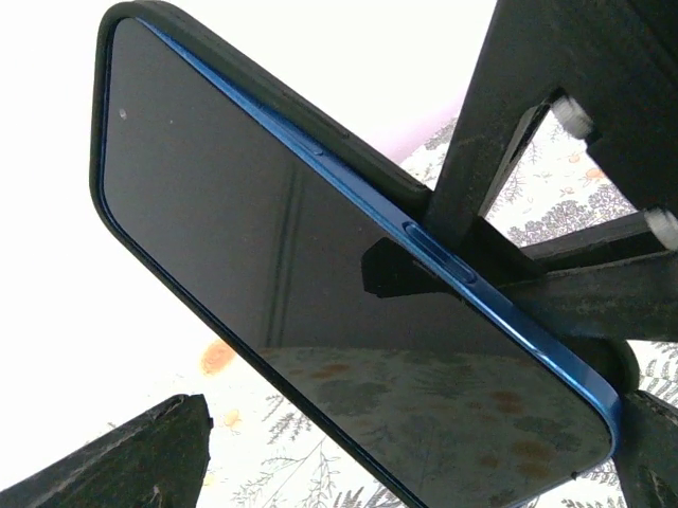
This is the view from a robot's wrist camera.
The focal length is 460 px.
How far do I shift left or right to line up with the phone at column 440, row 385? Tell me briefly.
About 0.7 centimeters right, I think.
